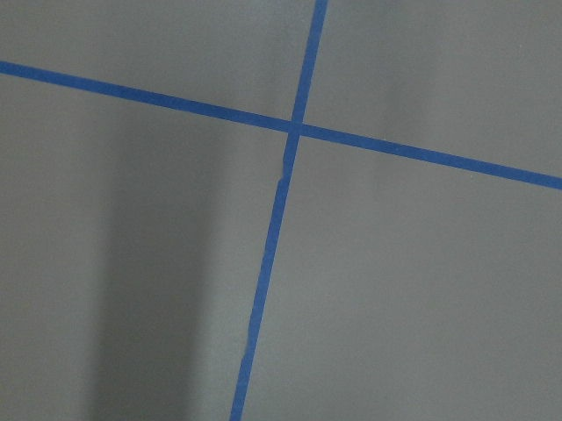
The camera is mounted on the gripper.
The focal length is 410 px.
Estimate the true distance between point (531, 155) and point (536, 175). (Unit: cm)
Around 1.8 centimetres, point to point.
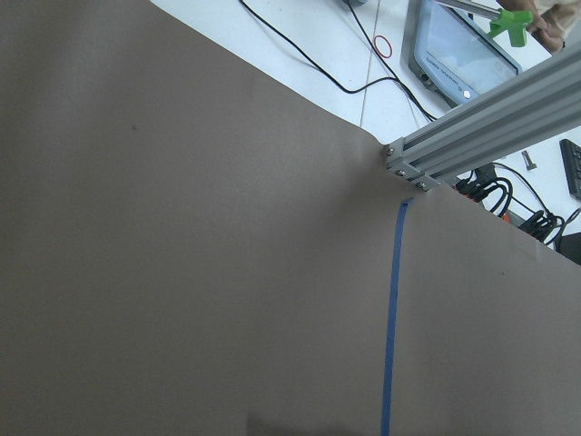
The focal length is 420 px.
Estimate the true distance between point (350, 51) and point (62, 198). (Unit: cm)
Around 51.2 centimetres, point to point.
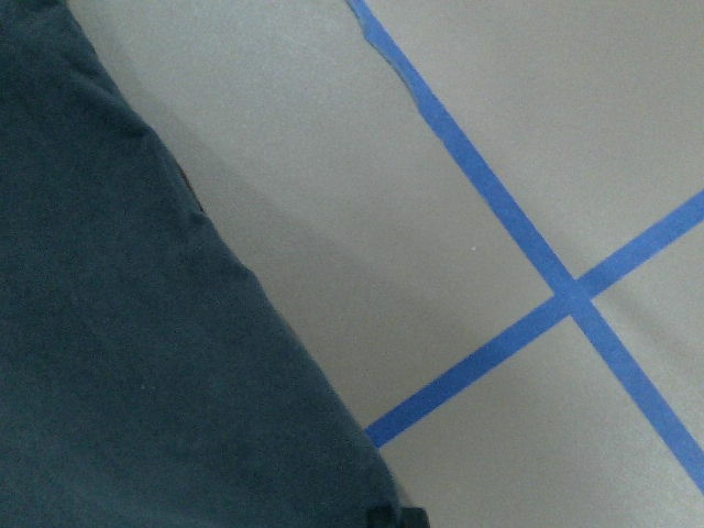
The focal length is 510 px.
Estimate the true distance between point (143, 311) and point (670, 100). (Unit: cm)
Around 23.6 centimetres, point to point.
